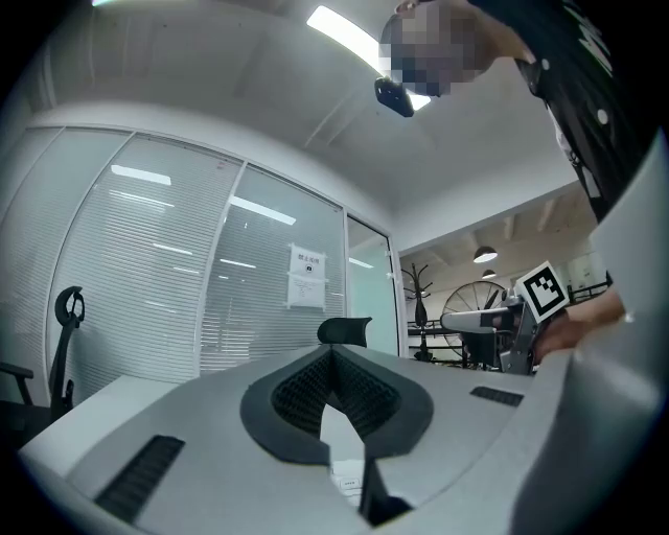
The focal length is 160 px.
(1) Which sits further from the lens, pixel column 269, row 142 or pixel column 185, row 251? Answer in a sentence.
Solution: As for pixel column 185, row 251 and pixel column 269, row 142, the farther away is pixel column 269, row 142.
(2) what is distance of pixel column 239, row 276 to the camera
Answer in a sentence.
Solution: Pixel column 239, row 276 is at a depth of 2.9 ft.
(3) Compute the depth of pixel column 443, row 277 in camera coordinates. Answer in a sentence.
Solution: The z-distance from the camera to pixel column 443, row 277 is 11.8 ft.
